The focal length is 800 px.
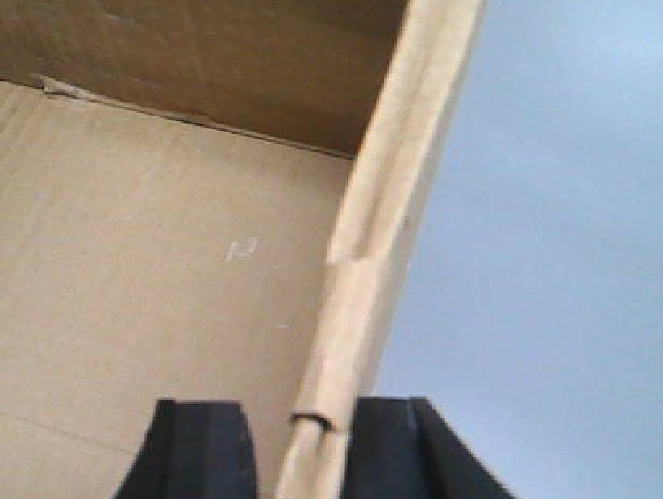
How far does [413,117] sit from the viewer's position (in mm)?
113

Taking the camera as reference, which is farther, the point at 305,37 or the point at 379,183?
the point at 305,37

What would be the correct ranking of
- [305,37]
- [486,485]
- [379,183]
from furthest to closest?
1. [305,37]
2. [379,183]
3. [486,485]

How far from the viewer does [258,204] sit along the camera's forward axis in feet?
1.093

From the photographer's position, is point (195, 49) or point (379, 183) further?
point (195, 49)

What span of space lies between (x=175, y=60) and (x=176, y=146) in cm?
4.3

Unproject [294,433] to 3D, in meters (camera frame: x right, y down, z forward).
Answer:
(-0.005, 0.023, 0.099)

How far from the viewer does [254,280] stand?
31.9cm

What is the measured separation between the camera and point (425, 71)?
0.378ft

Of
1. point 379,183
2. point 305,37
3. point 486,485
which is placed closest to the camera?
point 486,485

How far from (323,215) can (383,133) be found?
0.716 feet

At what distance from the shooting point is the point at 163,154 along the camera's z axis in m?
0.344

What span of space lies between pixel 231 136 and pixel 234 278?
67mm

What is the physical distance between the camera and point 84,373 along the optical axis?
30.2 cm

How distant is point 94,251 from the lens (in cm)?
32.5

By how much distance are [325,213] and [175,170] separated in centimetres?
6.8

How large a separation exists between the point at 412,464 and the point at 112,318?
9.20 inches

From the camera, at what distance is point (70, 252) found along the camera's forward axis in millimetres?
324

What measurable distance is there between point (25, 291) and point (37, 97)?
0.097m

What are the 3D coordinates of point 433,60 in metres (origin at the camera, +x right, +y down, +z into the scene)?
(0.014, -0.027, 0.115)

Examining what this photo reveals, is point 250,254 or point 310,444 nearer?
point 310,444

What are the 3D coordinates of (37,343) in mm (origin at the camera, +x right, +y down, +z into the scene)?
(-115, 37, 307)

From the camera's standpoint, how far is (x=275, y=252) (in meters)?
0.324
